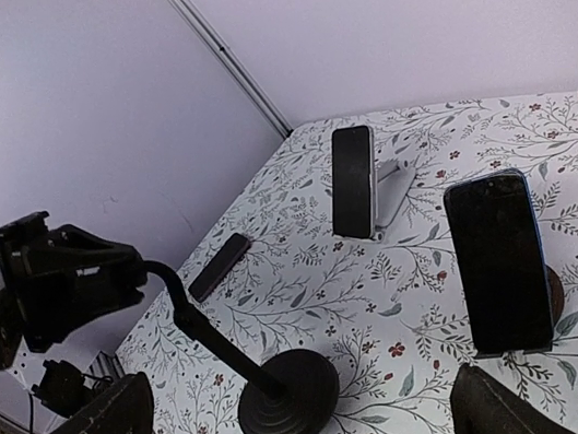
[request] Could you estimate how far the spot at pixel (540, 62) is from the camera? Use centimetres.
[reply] Close to 42.5cm.
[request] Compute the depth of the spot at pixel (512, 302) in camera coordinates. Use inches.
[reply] 9.9in, roughly.
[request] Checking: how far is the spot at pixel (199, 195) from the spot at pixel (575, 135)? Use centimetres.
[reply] Roughly 77.4cm.
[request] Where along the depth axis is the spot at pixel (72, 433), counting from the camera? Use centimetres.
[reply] It's about 6.3cm away.
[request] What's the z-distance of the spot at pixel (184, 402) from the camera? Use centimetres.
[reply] The camera is 47.9cm from the spot at pixel (184, 402).
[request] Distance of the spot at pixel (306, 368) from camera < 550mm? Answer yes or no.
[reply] Yes.
